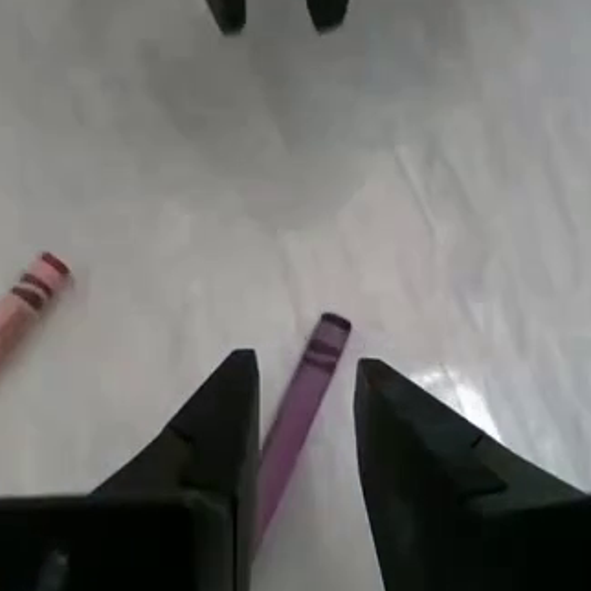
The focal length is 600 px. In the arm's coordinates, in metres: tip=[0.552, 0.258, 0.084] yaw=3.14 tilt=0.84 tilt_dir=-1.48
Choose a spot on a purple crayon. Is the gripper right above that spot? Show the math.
Purple crayon: pixel (311, 384)
Where the gripper would land: (312, 458)
Gap right in the image ≈ 0.001 m
Gap up in the image ≈ 0.020 m
Image right, in the arm's axes = (cos(yaw), sin(yaw)) = (cos(3.14), sin(3.14)) = (-1.000, 0.002)
Image up, in the arm's axes = (-sin(yaw), cos(yaw)) = (-0.002, -1.000)
Move = gap right · image right + gap up · image up = 0.001 · (-1.000, 0.002) + 0.020 · (-0.002, -1.000) = (-0.001, -0.020) m
New position = tip + move = (0.552, 0.258) + (-0.001, -0.020) = (0.551, 0.238) m
Distance to move = √((-0.001)² + (-0.020)²) = 0.02002 m
Lined up (within 0.02 m)? 0.02002 ≥ 0.02, so no
